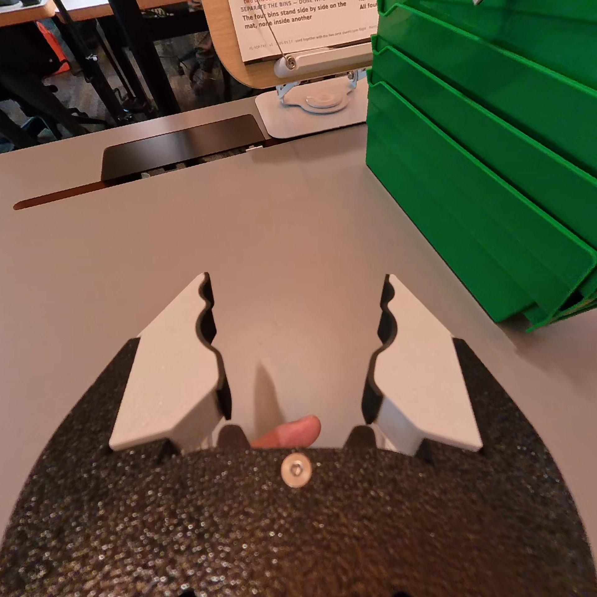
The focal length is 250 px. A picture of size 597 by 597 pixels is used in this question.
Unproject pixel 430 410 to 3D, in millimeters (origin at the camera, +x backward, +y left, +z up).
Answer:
(-65, -34, -29)

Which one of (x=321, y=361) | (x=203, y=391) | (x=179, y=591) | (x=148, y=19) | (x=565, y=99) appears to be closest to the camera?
(x=179, y=591)

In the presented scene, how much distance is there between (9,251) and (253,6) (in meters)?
0.400

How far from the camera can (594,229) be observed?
0.133 m

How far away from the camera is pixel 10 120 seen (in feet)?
4.577

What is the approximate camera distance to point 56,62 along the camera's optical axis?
156.3cm

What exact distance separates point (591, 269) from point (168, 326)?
0.208m

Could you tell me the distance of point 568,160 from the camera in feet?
0.449

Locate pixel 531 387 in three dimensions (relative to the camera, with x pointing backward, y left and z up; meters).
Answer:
(-0.197, -0.183, -0.070)

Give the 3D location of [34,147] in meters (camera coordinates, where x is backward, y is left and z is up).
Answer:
(-0.432, 0.456, 0.260)

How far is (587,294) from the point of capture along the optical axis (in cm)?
14.1

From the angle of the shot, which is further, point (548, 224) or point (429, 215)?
point (429, 215)

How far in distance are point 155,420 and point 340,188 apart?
33.4 cm

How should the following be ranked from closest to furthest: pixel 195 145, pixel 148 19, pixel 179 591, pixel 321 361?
pixel 179 591, pixel 321 361, pixel 195 145, pixel 148 19

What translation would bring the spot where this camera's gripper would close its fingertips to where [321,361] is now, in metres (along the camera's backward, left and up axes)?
(-0.065, -0.020, -0.070)

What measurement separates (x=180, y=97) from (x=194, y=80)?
29.7 cm

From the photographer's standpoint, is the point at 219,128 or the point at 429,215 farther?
the point at 219,128

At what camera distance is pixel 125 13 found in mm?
486

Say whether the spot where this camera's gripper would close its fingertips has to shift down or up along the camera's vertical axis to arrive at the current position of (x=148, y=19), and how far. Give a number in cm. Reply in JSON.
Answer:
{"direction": "up", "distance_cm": 116.4}

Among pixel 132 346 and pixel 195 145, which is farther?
pixel 195 145

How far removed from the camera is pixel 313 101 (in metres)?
0.424

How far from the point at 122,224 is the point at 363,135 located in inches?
14.62

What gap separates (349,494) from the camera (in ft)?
0.153

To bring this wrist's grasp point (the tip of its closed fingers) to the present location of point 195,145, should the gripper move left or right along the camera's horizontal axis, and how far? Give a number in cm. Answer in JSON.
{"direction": "left", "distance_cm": 16.7}

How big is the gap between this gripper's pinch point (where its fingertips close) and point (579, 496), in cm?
23.2

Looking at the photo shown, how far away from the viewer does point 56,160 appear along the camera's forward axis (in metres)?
0.408
